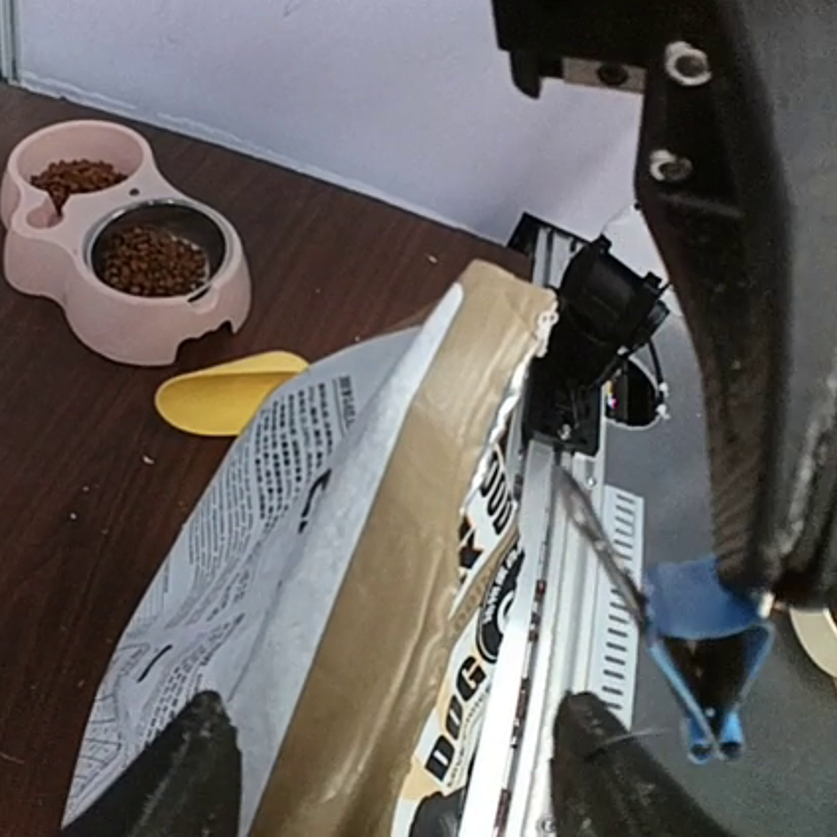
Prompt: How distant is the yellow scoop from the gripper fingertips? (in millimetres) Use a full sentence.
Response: The gap from the gripper tips to the yellow scoop is around 389 millimetres.

